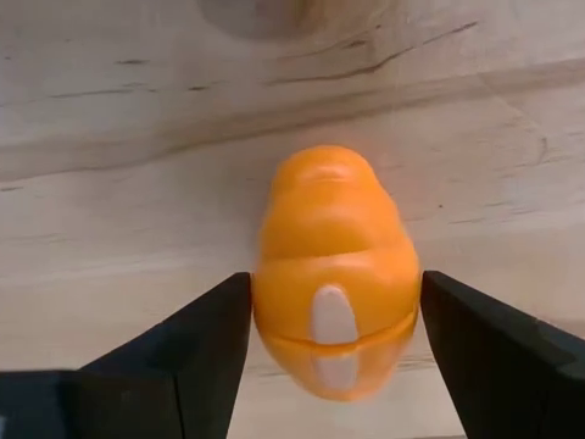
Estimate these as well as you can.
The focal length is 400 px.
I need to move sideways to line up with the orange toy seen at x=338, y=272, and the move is 0.3 centimetres left.
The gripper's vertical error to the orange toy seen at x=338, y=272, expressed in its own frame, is 1.5 centimetres up.
